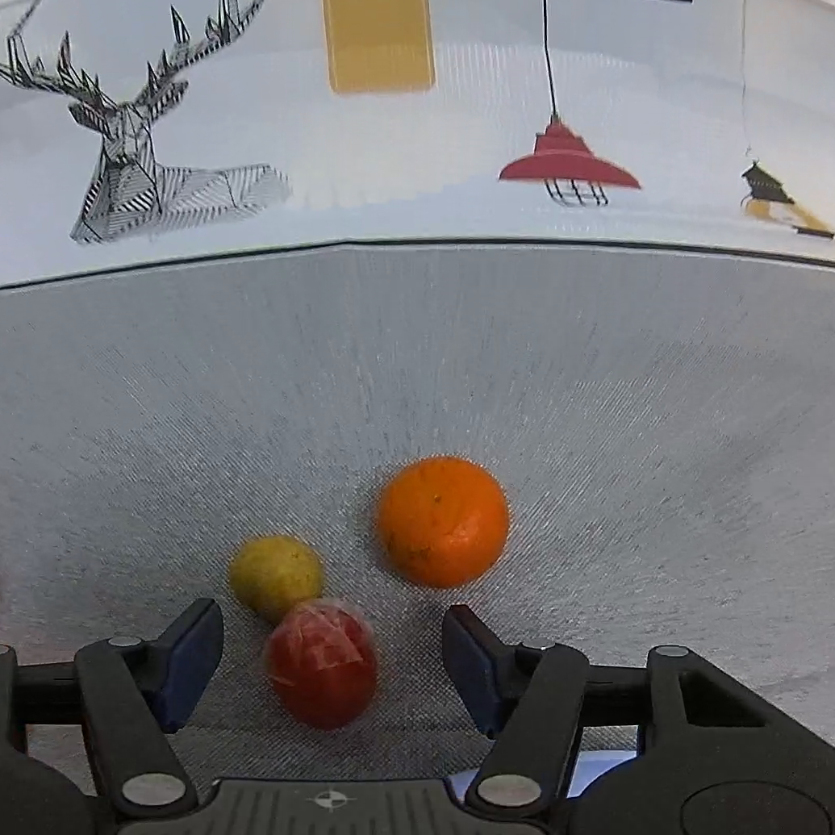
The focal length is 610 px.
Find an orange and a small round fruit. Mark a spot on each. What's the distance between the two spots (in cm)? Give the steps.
Orange: at (442, 519), depth ≈ 16.6 cm
Small round fruit: at (275, 577), depth ≈ 17.3 cm
Gap across the image ≈ 5.0 cm
Depth gap = 17.3 - 16.6 = 0.7 cm
Straight-line distance = sqrt(gap across the image^2 + depth gap^2) = sqrt(5.0^2 + 0.7^2) = 5.0 cm
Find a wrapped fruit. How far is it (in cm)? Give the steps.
Location: (324, 663)
Opposite edges: (266, 672), (377, 658)
Apparent size = sqrt((377 - 266)^2 + (672 - 658)^2) = 112 px
Physical size ≈ 3.0 cm
Distance = focal length * physical size / apparent size = 610 * 3.0 / 112 = 16.3 cm
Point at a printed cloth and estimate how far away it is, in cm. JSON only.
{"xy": [419, 135], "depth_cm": 29.8}
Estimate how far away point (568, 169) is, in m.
0.285
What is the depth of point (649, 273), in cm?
24.1
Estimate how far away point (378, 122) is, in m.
0.301
